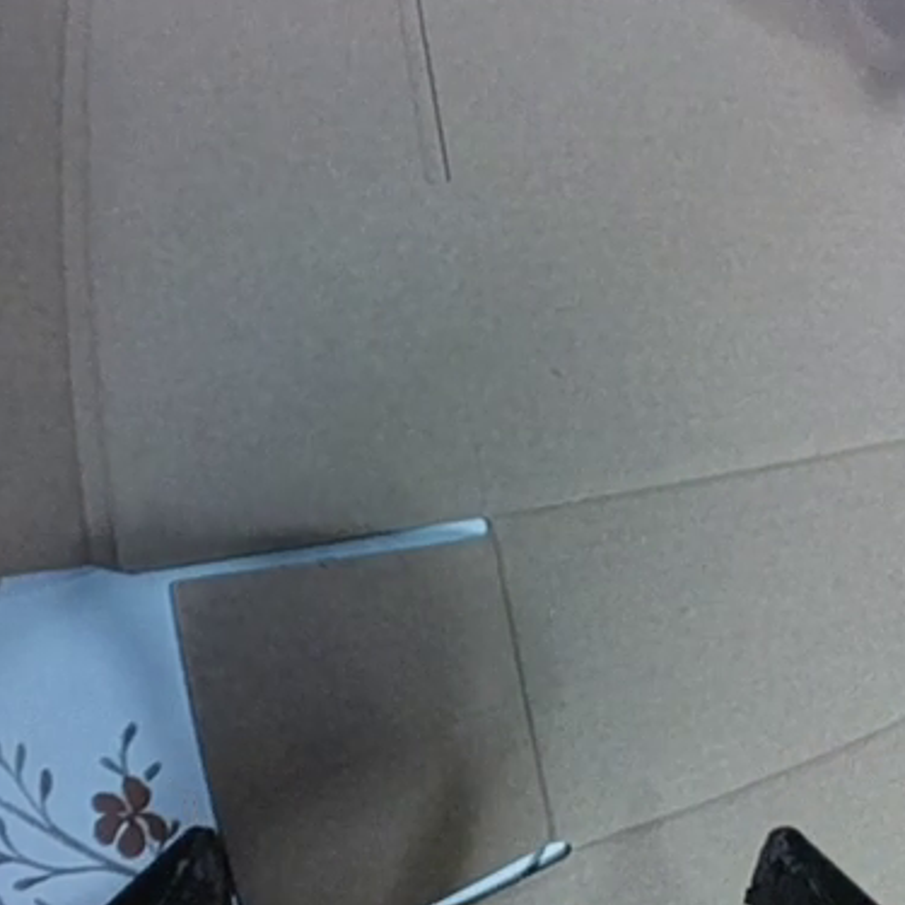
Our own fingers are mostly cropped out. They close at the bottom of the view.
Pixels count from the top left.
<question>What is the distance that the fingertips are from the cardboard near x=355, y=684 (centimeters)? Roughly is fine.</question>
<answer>4 cm.</answer>
